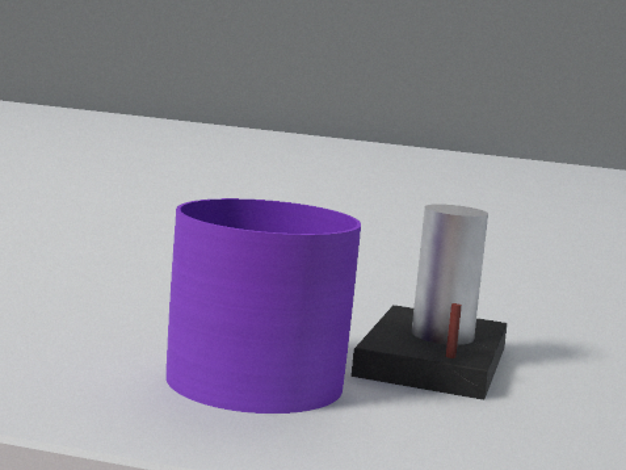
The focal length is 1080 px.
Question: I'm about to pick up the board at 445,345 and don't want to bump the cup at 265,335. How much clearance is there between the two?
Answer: 0.8 centimetres.

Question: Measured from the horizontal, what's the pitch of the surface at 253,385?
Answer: 89°.

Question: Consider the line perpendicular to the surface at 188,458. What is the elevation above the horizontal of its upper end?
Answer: 90°.

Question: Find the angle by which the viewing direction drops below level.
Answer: 11°.

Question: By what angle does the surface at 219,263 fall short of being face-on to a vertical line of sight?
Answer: 90°.

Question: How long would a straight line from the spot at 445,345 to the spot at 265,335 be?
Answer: 10.8 centimetres.

